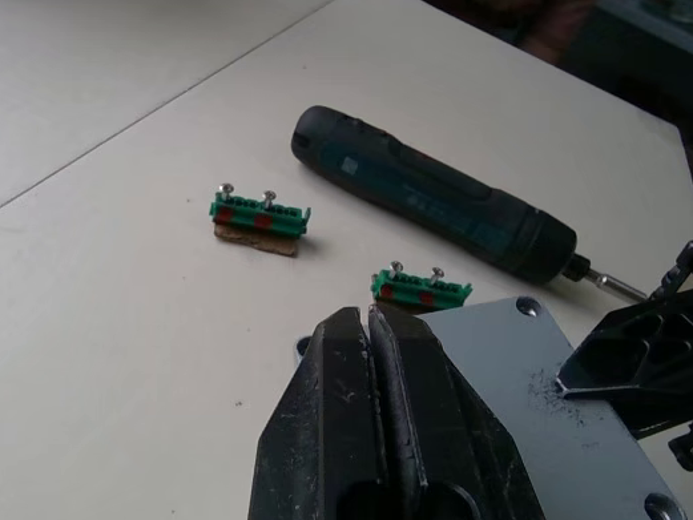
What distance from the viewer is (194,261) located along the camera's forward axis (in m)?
0.245

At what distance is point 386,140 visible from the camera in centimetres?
30.1

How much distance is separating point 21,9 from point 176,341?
0.931 ft

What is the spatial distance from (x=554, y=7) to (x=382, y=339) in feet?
3.534

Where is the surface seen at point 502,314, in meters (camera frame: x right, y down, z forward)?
(0.044, 0.016, 0.151)

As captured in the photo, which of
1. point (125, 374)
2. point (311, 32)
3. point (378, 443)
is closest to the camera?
point (378, 443)

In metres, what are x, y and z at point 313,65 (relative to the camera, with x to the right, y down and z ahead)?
(-0.026, -0.151, 0.411)

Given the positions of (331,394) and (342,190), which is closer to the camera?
(331,394)

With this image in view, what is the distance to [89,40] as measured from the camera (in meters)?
0.343

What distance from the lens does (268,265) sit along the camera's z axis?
0.851 feet

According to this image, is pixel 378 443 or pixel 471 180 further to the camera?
pixel 471 180

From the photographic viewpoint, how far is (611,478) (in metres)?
0.117

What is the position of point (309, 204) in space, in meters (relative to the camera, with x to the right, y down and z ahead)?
(-0.022, -0.032, 0.301)

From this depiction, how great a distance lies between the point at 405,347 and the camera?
76 mm

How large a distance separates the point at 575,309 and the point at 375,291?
0.133 m

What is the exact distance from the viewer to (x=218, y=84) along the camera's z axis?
0.355 metres

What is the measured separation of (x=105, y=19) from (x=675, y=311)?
1.279 ft

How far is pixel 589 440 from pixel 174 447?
0.135 metres

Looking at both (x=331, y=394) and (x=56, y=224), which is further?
(x=56, y=224)

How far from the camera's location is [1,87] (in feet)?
0.934

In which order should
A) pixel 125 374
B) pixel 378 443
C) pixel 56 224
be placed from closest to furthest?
pixel 378 443 < pixel 125 374 < pixel 56 224

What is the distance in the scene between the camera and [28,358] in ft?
0.610

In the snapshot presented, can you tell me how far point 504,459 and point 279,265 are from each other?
0.205 metres
